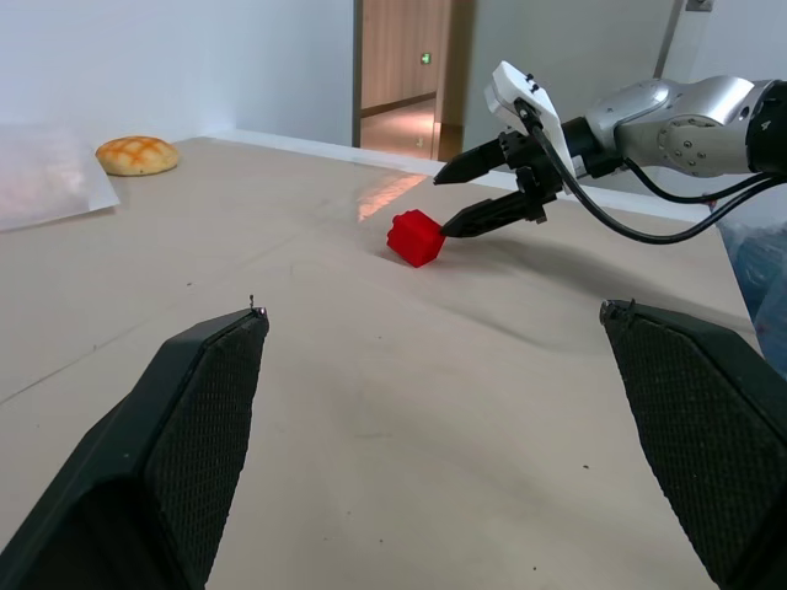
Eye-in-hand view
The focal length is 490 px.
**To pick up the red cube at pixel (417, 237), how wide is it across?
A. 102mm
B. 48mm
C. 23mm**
B.

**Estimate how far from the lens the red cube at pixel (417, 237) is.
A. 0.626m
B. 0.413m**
B.

